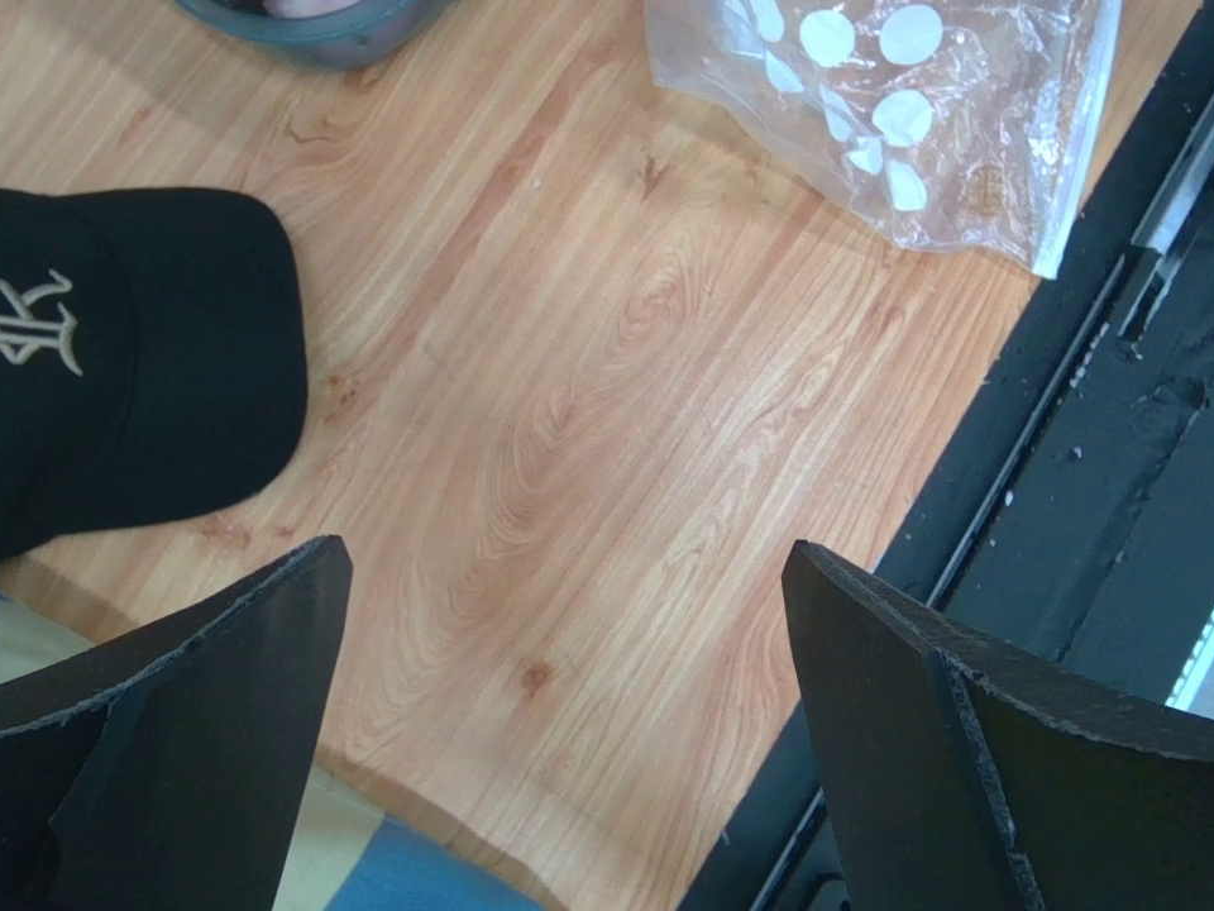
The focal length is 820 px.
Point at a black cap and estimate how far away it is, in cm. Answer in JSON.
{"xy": [28, 352], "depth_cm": 33.4}
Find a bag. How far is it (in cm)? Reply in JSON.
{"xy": [927, 103], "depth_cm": 43.4}
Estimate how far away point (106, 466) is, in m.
0.373
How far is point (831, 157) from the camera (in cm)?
43.4
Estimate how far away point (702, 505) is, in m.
0.412
